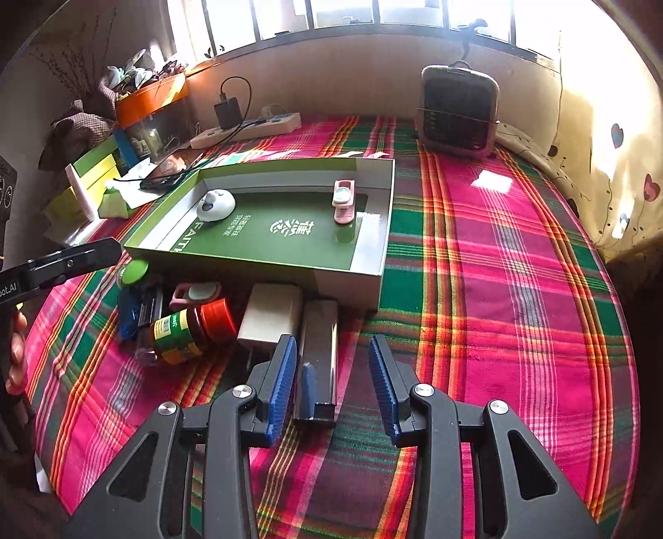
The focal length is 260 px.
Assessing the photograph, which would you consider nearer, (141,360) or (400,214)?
(141,360)

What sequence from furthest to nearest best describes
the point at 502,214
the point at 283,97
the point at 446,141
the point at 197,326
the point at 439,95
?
the point at 283,97
the point at 446,141
the point at 439,95
the point at 502,214
the point at 197,326

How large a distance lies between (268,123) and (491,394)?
20.52 inches

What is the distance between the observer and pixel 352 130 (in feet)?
1.310

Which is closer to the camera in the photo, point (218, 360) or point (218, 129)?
point (218, 360)

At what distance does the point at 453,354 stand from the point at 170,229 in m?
0.301

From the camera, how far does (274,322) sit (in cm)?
14.2

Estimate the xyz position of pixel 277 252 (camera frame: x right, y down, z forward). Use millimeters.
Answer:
(-42, -21, 205)

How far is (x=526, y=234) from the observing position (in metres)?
0.192

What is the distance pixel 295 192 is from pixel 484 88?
28.4cm

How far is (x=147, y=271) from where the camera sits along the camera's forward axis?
0.571ft

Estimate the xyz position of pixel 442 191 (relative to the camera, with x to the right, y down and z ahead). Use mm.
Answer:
(121, -93, 244)

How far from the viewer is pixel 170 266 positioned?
0.607ft

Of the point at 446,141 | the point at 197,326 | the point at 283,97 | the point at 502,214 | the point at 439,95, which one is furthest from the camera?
the point at 283,97

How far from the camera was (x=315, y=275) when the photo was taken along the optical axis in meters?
0.146

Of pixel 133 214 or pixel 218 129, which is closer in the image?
pixel 133 214

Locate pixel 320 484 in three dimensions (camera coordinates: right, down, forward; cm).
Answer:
(-0.4, 10.3, 9.7)

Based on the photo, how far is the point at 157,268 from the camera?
0.195 m

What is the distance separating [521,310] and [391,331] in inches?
3.91

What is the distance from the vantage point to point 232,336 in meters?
0.145

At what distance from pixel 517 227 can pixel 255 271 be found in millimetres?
242

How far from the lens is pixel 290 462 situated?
0.347 feet

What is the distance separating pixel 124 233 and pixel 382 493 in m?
0.419
